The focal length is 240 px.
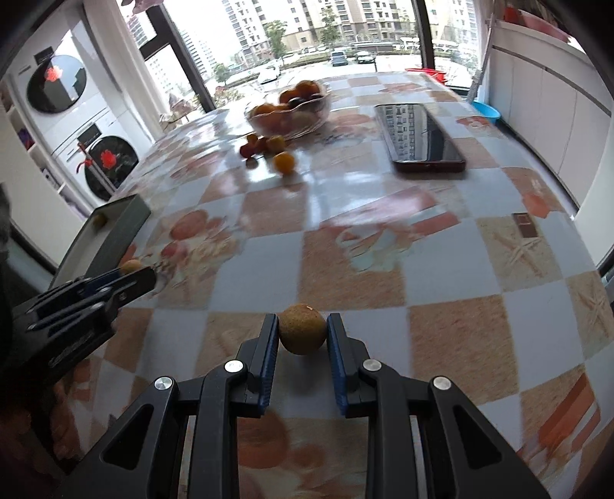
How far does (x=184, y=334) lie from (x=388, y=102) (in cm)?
39.9

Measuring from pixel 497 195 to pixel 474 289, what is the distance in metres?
0.10

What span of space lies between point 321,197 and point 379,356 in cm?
13.4

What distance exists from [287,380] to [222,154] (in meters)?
0.32

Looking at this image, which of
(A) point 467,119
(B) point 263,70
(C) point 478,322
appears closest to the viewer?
(C) point 478,322

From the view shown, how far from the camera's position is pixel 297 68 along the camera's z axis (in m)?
2.45

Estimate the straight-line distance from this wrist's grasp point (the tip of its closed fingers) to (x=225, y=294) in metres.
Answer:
0.07

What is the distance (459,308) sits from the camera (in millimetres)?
113

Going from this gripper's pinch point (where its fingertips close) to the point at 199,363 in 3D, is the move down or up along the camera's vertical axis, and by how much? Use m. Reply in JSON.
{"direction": "down", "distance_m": 0.031}

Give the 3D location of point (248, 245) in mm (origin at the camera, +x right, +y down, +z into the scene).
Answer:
(-42, -14, 185)

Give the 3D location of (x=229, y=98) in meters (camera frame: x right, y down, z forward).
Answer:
(-0.936, -2.151, 2.452)

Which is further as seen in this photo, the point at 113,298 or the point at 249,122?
the point at 249,122

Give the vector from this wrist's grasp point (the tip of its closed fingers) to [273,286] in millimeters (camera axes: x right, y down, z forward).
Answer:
(-19, -21, 28)

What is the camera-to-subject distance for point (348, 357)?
0.08m

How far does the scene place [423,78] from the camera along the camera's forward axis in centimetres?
33.4

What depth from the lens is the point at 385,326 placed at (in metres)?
0.12

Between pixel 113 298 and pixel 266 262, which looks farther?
pixel 266 262

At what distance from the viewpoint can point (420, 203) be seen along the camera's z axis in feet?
0.53

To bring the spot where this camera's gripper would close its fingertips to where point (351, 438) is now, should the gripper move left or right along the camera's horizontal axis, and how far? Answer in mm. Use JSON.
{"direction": "right", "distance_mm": 24}

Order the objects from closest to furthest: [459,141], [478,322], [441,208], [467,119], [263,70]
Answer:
[478,322]
[441,208]
[459,141]
[467,119]
[263,70]

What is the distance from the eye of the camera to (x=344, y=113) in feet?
0.96

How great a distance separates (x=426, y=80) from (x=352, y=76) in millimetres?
174

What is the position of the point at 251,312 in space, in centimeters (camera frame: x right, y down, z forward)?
(-3.3, 3.3, 15.0)

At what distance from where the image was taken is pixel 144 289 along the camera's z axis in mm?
147

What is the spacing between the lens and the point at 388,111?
248 millimetres

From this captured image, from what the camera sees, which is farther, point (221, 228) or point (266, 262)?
point (221, 228)

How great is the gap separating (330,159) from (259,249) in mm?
123
